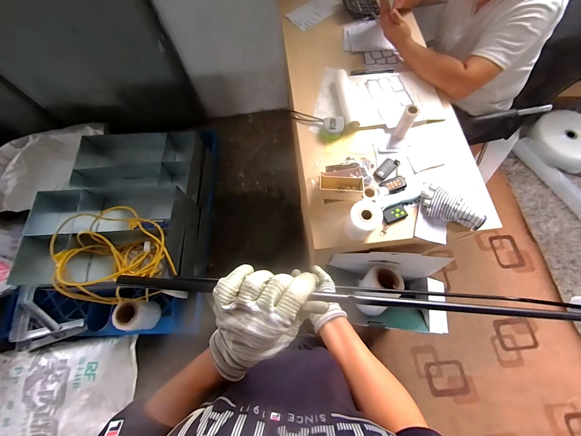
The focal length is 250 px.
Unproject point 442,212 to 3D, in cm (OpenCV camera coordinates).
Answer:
(39.1, -1.5, 63.3)

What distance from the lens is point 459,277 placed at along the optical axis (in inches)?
52.29

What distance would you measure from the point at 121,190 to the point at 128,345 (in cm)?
72.3

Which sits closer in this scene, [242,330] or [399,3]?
[242,330]

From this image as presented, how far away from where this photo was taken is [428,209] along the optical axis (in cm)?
64.3

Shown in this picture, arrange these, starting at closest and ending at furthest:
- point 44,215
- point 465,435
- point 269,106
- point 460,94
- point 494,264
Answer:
point 460,94 → point 44,215 → point 465,435 → point 494,264 → point 269,106

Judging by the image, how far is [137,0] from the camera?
100.6 centimetres

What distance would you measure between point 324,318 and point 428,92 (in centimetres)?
78.4

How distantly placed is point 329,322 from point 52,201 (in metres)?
1.138

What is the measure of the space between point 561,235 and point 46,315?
8.783ft

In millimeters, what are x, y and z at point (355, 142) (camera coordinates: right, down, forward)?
(194, -227, 738)

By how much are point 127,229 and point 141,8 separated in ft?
3.091

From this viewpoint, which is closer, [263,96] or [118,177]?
[118,177]

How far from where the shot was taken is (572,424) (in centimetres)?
104.7

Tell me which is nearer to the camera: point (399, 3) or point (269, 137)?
point (399, 3)

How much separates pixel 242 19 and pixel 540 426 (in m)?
2.233

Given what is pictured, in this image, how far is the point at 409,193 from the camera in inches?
26.47

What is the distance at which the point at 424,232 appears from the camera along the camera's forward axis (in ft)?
2.103

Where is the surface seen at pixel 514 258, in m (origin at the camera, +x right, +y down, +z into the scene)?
(1.201, 0.218, 1.322)

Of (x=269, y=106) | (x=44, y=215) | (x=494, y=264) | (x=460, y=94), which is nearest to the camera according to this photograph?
(x=460, y=94)

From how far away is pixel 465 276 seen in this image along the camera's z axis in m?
1.330

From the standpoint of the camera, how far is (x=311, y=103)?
808mm

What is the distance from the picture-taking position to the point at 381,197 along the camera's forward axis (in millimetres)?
661
